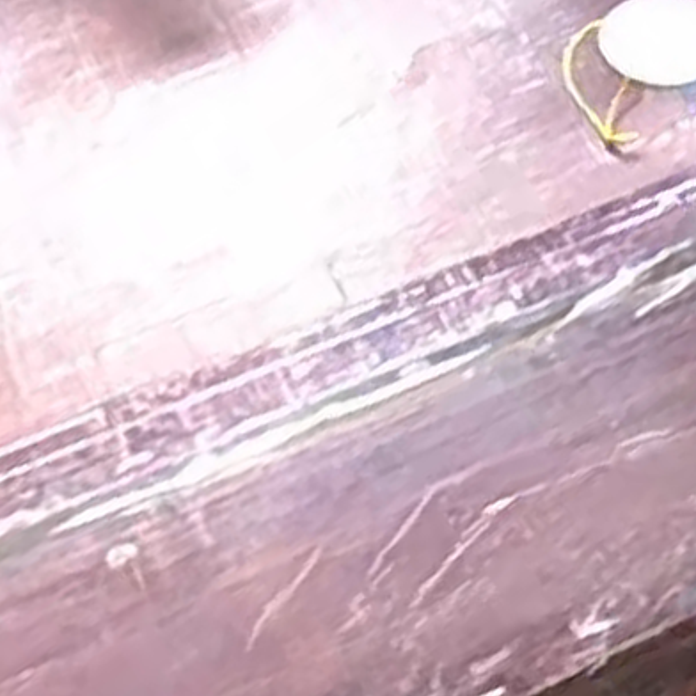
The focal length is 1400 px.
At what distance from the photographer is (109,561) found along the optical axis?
0.49 m

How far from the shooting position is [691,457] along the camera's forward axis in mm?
473

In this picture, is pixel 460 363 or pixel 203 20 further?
pixel 203 20

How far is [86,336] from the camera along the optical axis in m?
0.55

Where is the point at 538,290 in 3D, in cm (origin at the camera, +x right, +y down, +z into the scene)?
(7.2, -2.2, 52.5)

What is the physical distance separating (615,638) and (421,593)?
65mm

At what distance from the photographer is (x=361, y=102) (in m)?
0.61

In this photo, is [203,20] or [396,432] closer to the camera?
[396,432]

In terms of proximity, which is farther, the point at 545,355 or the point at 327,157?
the point at 327,157

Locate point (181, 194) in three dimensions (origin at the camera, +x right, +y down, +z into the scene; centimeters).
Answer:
(-6.8, -6.4, 59.0)

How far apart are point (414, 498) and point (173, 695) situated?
0.334 feet

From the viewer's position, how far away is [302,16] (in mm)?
640

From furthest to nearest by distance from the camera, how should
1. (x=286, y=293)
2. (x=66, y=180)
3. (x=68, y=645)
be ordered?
1. (x=66, y=180)
2. (x=286, y=293)
3. (x=68, y=645)

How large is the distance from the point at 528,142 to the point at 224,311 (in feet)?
0.47

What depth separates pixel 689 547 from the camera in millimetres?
455

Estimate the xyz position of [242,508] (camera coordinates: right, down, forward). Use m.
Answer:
(-0.036, 0.056, 0.495)

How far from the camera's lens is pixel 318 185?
22.84 inches

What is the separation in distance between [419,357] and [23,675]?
17.4cm

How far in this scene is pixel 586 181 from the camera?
21.81 inches

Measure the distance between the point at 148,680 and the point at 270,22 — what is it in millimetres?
312

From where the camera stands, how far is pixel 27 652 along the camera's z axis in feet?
1.57

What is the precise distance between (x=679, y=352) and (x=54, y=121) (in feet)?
0.97

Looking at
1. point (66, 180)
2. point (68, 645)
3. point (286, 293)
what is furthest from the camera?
point (66, 180)
